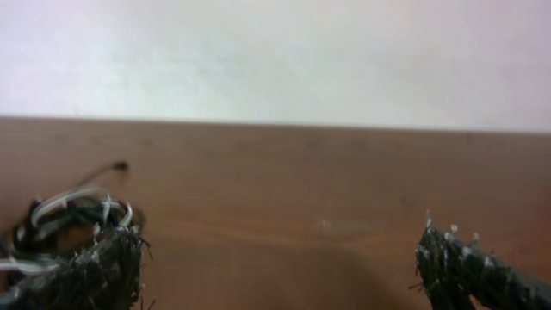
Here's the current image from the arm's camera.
**How far from the camera would you say the surface at (167, 171) is?
[1] 0.46 metres
[2] 0.27 metres**
[1]

**Kindly provide the distance between the surface at (155, 221) and the surface at (78, 104).
[1] 0.46 metres
[2] 0.31 metres**
[1]

**Along the viewing direction, how far away is the surface at (98, 45)?
[1] 1.26 metres
[2] 0.57 metres**
[2]

**Between the surface at (98, 45) and the surface at (531, 161), how far is it?
[1] 0.85 metres
[2] 2.13 metres
[3] 1.35 metres**
[1]

**What's the depth of the surface at (441, 243) in this frame?
[1] 0.01 metres
[2] 0.08 metres
[3] 0.02 metres
[4] 0.04 metres**
[2]

**When you look at this picture and think about how far things are from the camera, which would you say is nearer, the surface at (155, 221) or the surface at (256, 265)?
[1] the surface at (256, 265)
[2] the surface at (155, 221)**
[1]

**Checking: how far is the surface at (78, 104) from my camera right now?
[1] 0.65 metres
[2] 1.16 metres
[3] 0.36 metres**
[1]

